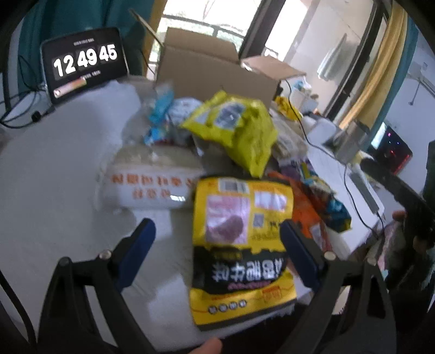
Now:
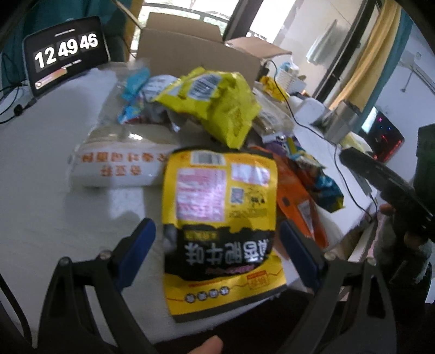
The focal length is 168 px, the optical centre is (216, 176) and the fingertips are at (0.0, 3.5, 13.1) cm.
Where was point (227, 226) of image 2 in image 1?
[249, 248]
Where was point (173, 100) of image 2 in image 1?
[200, 128]
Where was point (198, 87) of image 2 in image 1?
[224, 115]
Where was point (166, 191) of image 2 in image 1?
[197, 216]
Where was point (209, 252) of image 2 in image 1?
[233, 270]
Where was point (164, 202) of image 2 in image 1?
[195, 226]
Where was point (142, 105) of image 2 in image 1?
[167, 128]
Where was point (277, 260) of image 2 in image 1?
[290, 276]
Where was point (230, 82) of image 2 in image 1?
[253, 112]
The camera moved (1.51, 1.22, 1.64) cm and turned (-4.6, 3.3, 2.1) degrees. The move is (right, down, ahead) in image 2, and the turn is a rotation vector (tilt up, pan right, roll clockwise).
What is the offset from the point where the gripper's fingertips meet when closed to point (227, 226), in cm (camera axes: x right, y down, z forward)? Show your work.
Same point in image 1: (249, 248)
Lens distortion: too large to triangulate
Depth by eye ~ 12.9 cm
Right of the camera ~ 0.9 cm
Down from the camera ~ 4.0 cm
From the fingertips = (right, down, depth) - fingertips = (0.9, 4.0, 12.9) - (0.0, 3.5, 13.1) = (0.9, 0.5, -0.2) cm
Is that point where the fingertips would close? yes
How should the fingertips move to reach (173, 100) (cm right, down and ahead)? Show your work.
Same point in image 1: (200, 128)
Lens distortion: too large to triangulate
Depth by eye ~ 15.7 cm
Right of the camera ~ -4.5 cm
Down from the camera ~ -7.9 cm
From the fingertips = (right, down, depth) - fingertips = (-4.5, -7.9, 15.7) - (0.0, 3.5, 13.1) = (-4.5, -11.4, 2.6) cm
Is that point where the fingertips would close? no
